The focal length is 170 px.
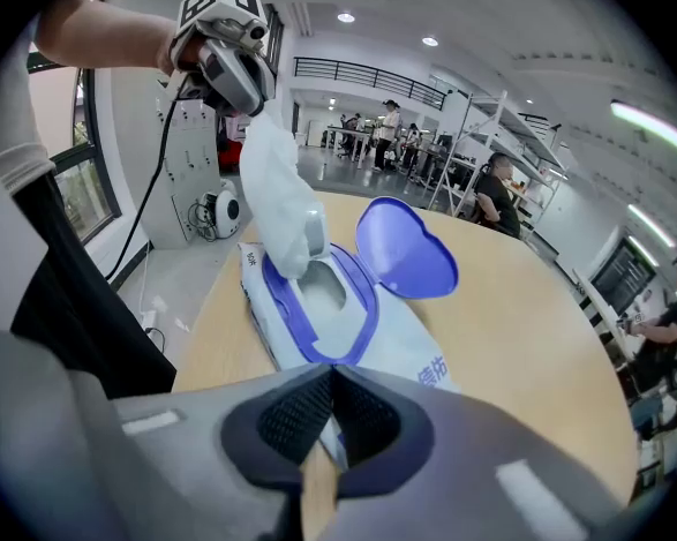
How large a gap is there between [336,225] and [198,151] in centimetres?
193.3

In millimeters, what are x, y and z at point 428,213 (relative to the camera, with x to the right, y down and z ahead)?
(258, -164, 460)

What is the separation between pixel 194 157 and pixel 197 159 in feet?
0.20

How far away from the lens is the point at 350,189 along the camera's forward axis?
2538 millimetres

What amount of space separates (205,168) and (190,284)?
48.92 inches

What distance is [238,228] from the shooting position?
1.67m

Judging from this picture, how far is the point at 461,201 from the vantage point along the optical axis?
1.92 m

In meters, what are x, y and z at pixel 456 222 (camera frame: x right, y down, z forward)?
(0.359, -0.151, 0.470)

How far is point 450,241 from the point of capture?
0.36 m

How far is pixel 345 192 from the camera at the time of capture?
8.041ft

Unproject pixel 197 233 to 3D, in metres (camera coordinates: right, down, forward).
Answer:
(-1.416, -0.390, 1.455)

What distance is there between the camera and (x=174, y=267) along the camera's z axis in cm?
115.4

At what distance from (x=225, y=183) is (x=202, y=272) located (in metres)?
1.47

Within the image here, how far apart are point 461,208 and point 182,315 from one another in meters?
3.16

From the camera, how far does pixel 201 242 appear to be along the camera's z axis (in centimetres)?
142.1

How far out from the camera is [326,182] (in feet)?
8.47

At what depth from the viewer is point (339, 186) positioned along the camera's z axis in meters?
2.56
